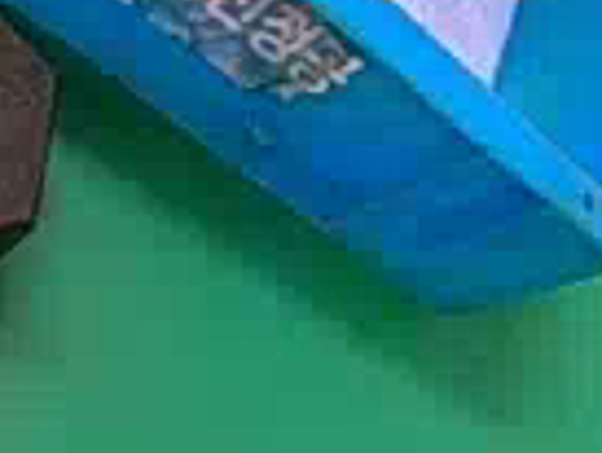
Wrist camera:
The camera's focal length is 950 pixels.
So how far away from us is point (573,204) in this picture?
0.328 meters.
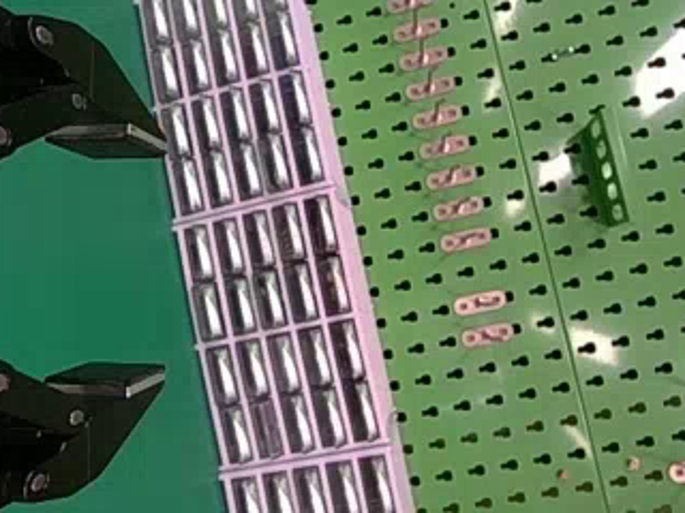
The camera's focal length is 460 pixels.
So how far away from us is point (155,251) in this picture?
0.576 meters.
